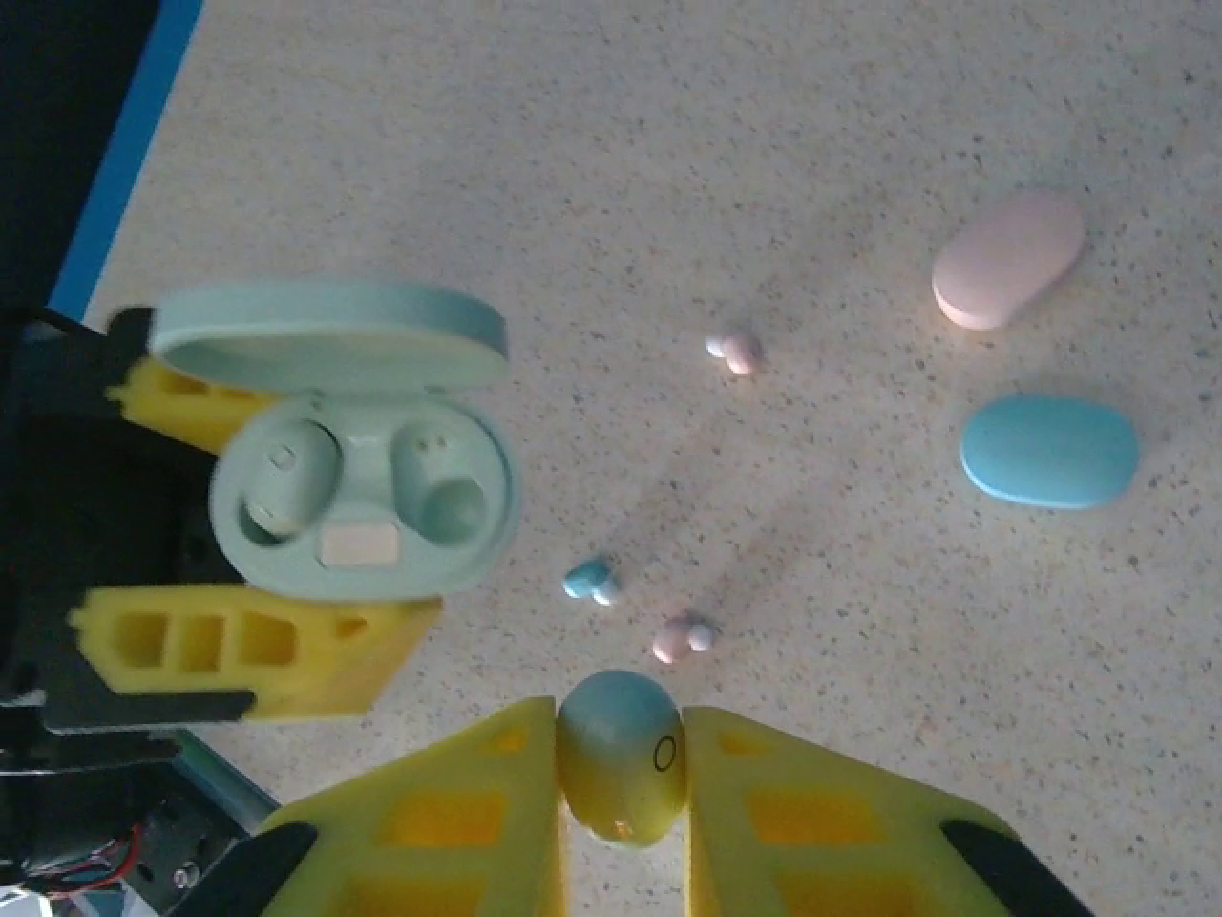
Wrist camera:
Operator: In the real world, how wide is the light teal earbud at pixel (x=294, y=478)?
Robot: Somewhere near 1.5 centimetres.
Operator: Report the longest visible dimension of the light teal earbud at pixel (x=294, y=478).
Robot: Roughly 2.2 centimetres.
